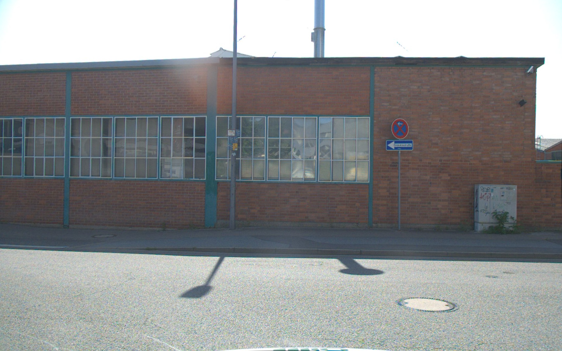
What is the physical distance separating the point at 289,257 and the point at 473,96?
318 inches

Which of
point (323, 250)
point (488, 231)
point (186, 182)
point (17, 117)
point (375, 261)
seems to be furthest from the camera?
point (17, 117)

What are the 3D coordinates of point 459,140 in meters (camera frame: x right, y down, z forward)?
(5.38, -0.96, 14.63)

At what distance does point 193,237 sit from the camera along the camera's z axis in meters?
13.6

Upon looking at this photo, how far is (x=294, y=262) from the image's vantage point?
9.90 meters

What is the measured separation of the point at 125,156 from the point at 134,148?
42 centimetres

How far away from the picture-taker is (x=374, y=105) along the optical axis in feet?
48.5

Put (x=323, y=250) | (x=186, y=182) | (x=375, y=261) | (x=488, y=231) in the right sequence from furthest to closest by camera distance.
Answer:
1. (x=186, y=182)
2. (x=488, y=231)
3. (x=323, y=250)
4. (x=375, y=261)

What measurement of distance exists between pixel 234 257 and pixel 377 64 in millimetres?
7653

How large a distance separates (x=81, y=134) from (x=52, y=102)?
1507mm

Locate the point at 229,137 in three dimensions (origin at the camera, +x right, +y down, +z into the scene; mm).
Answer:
(-1795, -1056, 15034)

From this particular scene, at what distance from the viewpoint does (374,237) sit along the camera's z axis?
12.9 m

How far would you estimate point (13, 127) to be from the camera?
54.0 ft

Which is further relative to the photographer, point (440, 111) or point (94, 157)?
point (94, 157)

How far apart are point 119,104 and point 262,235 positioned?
669 centimetres

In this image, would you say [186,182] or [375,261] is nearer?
[375,261]

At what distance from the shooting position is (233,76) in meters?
15.0

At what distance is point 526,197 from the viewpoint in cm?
1452

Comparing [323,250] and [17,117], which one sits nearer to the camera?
[323,250]

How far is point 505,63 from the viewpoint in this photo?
47.2 feet

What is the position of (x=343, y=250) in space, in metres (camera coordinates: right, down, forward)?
(1.35, 1.74, 11.07)

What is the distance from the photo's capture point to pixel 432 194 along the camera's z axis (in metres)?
14.7

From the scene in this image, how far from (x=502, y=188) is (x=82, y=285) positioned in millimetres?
11873
